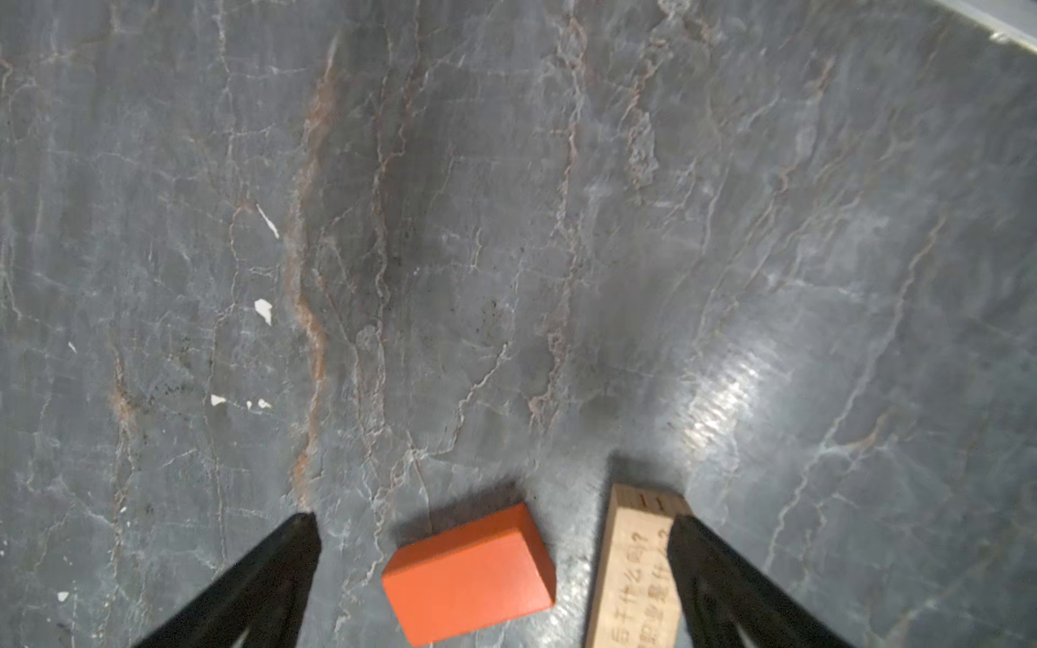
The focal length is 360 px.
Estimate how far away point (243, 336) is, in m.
0.157
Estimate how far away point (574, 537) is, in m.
0.136
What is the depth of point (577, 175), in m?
0.122
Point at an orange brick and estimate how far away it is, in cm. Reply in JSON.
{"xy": [470, 579], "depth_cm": 13.2}
